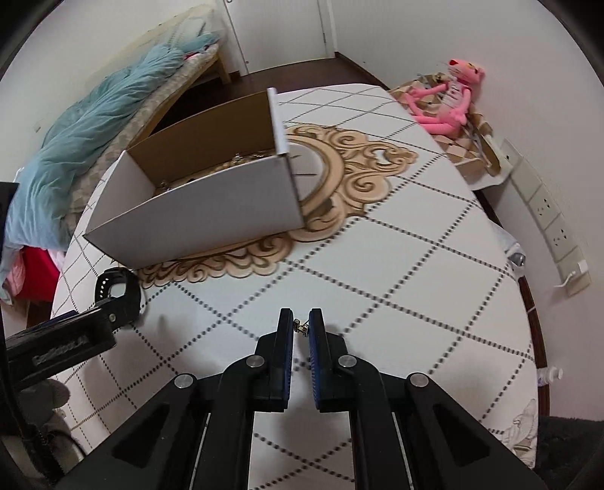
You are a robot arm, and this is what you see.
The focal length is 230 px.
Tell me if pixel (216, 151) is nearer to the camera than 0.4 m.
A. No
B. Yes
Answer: B.
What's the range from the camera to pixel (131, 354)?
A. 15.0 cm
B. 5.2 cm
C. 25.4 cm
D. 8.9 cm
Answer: A.
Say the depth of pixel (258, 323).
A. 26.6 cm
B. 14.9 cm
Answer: B.
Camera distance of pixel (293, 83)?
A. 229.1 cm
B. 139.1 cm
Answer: B.
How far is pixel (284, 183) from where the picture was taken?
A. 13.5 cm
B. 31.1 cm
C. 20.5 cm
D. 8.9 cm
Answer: A.
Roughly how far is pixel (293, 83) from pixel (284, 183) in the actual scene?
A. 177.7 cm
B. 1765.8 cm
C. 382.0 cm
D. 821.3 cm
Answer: A.
